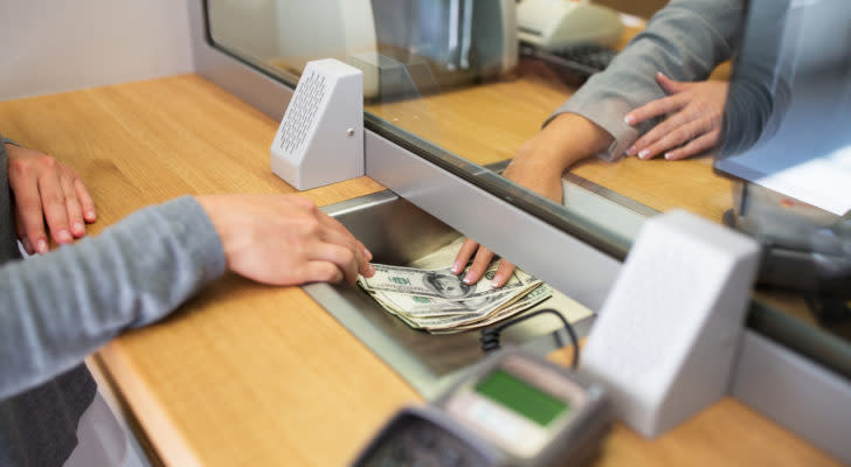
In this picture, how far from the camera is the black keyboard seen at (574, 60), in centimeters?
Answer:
The camera is 121.6 cm from the black keyboard seen at (574, 60).
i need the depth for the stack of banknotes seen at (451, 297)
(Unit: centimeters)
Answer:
Roughly 84.6 cm from the viewpoint.
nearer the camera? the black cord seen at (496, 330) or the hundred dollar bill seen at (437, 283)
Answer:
The black cord.
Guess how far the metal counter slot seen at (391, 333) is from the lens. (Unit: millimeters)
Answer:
I'd estimate 787 mm.
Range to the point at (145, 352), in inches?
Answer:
25.8 in from the camera.
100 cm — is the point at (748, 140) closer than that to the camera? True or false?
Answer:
true
